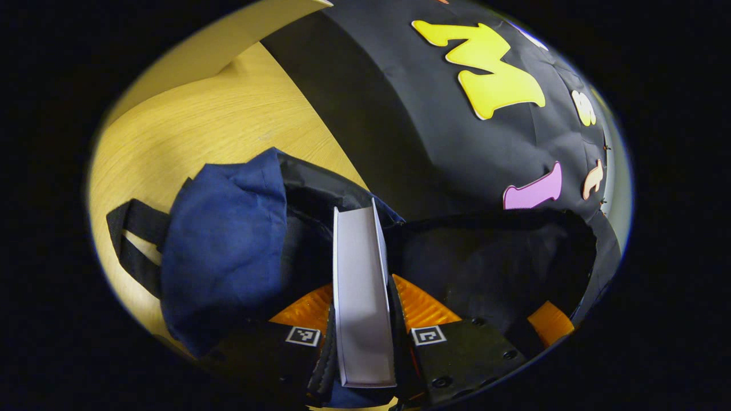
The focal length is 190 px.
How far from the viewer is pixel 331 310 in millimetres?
93

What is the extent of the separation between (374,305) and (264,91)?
355 millimetres

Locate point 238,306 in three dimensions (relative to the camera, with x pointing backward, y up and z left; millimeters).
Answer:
(-85, -79, 88)

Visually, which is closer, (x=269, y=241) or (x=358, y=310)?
(x=358, y=310)

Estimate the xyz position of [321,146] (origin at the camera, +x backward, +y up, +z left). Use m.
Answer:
(-0.338, 0.139, 0.086)

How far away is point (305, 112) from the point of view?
314mm

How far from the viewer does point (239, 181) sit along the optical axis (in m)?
0.116

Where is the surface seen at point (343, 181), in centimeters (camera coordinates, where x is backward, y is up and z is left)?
(-19.2, 3.2, 2.2)

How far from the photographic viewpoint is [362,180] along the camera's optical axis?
46.0 centimetres

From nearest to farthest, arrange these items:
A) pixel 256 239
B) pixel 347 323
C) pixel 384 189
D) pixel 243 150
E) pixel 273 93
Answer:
pixel 347 323, pixel 256 239, pixel 243 150, pixel 273 93, pixel 384 189

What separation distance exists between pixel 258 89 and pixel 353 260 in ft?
1.027

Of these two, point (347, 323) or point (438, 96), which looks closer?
point (347, 323)

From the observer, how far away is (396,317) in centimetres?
8.5

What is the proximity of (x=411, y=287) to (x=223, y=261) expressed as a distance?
133 millimetres

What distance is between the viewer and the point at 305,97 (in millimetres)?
321

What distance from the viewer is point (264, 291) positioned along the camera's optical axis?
4.38 inches

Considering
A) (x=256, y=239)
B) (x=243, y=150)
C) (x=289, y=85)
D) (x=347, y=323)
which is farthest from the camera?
(x=289, y=85)

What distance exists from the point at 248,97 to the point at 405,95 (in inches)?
11.66

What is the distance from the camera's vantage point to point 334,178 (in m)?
0.186

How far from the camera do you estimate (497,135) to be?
319mm

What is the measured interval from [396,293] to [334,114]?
1.287 ft

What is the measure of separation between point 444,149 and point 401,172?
121 mm

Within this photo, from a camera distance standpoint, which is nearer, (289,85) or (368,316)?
(368,316)
